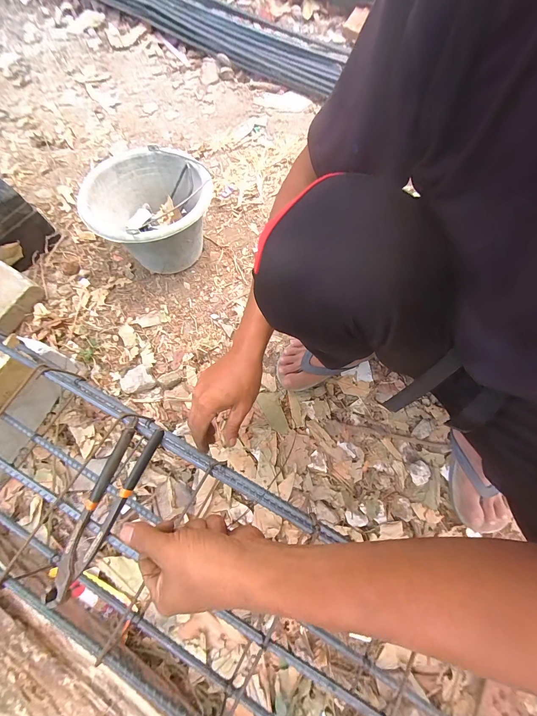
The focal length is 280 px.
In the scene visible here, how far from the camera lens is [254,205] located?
28.47 inches

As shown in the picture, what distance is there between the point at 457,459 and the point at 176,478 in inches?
20.58

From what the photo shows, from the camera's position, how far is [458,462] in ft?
1.69

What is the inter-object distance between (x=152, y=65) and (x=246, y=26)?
0.30 metres

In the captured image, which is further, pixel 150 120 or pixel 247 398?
pixel 150 120

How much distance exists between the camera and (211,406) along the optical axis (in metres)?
0.36

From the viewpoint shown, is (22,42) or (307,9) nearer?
(22,42)

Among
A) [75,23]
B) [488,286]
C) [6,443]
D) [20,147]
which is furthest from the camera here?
[75,23]

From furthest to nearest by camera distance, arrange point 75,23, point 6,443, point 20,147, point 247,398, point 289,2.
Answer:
1. point 289,2
2. point 75,23
3. point 20,147
4. point 6,443
5. point 247,398

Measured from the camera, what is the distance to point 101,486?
1.162ft

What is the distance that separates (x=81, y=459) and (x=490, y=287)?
677mm

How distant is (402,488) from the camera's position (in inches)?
20.80

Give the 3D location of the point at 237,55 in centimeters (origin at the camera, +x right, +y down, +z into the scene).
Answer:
(-9.1, -88.6, 83.3)

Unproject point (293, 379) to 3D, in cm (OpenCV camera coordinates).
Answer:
(5.1, 4.4, 57.3)

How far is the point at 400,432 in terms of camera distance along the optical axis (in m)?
0.56

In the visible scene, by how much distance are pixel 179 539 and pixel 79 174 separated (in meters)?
0.88

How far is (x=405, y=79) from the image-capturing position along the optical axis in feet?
0.62

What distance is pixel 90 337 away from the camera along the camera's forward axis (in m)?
0.62

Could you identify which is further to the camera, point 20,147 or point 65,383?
point 20,147

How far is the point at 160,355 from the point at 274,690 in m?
0.59

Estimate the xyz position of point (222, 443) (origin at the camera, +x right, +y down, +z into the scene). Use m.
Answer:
(-0.088, 0.167, 0.553)

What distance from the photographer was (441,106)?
7.21 inches

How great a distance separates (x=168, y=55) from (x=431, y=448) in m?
1.29
